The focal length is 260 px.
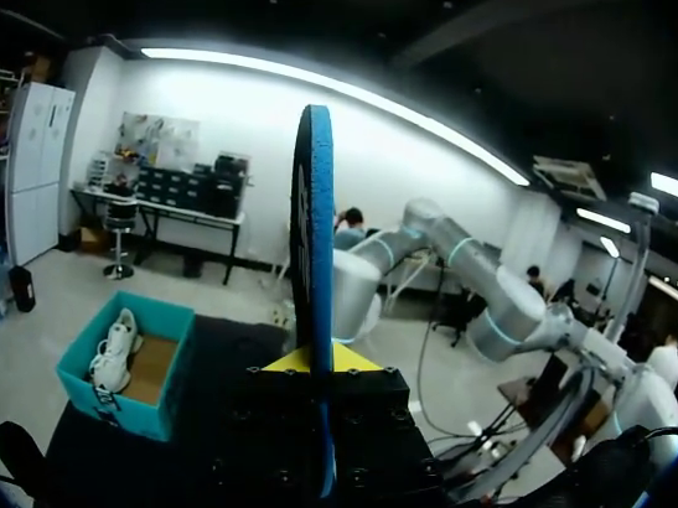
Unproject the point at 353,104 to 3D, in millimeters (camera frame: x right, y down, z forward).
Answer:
(209, -1888, 2935)

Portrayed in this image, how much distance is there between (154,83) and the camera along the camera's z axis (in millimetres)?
2153

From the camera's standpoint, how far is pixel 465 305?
10.425 ft

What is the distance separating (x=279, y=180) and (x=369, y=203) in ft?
3.973

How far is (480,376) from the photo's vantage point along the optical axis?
2305 millimetres

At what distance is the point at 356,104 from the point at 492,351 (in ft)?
10.702

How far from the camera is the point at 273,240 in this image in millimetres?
3204

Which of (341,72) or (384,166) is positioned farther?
(384,166)

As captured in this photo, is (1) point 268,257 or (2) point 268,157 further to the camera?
(1) point 268,257

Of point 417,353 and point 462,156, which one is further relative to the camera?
point 462,156

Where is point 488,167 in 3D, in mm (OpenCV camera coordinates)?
(2564, -1426, 3748)

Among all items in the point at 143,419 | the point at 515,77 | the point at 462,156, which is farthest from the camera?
the point at 462,156

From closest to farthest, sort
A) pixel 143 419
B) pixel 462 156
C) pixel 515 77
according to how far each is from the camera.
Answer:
pixel 143 419, pixel 515 77, pixel 462 156

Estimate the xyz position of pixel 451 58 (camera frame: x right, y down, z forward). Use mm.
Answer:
(1406, -2324, 2289)

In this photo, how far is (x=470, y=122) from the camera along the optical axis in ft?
9.745

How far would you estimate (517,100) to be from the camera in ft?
8.268

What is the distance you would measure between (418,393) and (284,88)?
3464mm

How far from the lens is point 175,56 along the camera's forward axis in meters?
1.872

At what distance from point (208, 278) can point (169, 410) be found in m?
2.520

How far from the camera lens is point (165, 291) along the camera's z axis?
212.3 cm

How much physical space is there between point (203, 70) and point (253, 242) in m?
2.342

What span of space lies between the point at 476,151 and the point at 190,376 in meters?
3.962

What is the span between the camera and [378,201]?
341.7cm
